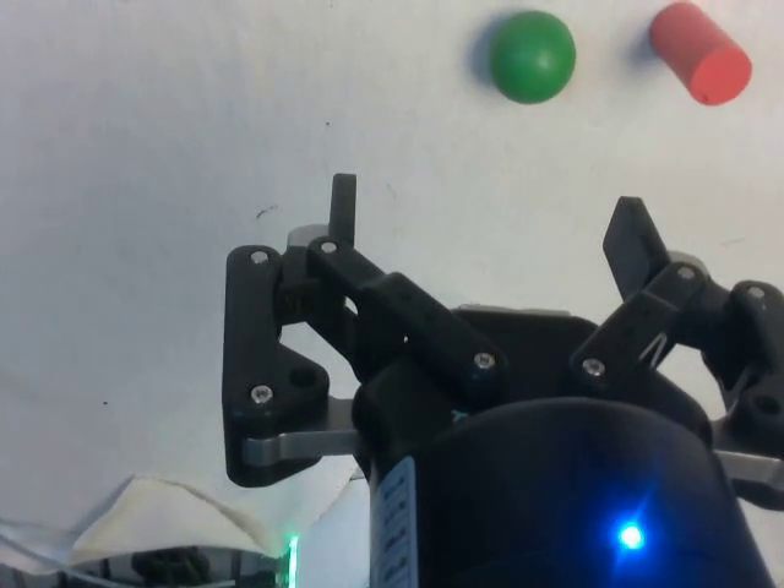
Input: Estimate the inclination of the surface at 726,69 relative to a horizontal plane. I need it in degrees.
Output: 3°
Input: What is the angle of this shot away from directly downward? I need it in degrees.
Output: 39°
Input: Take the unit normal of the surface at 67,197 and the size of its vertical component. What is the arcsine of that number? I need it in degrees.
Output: 90°
